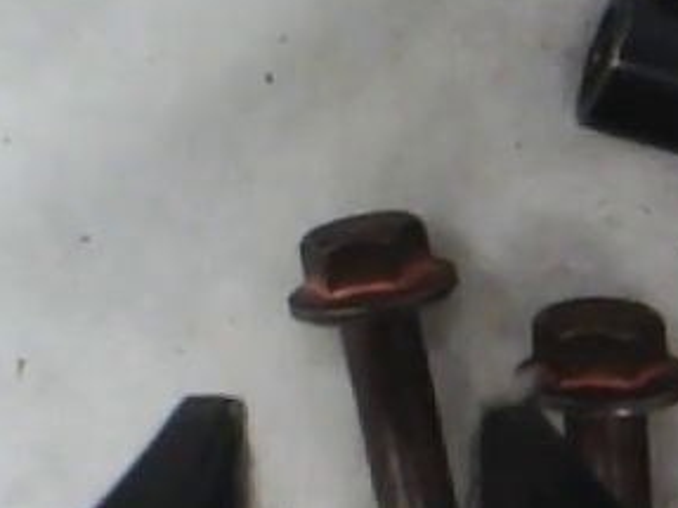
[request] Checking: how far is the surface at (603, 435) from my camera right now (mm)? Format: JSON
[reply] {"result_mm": 137}
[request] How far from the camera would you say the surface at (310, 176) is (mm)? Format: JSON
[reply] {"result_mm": 145}
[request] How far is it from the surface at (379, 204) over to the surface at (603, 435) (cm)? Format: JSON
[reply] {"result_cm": 3.8}
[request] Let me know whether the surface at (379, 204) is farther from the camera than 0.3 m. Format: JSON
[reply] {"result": false}
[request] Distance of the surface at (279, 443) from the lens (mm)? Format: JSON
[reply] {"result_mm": 151}
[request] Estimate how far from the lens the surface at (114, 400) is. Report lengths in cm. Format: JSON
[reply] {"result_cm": 15.1}
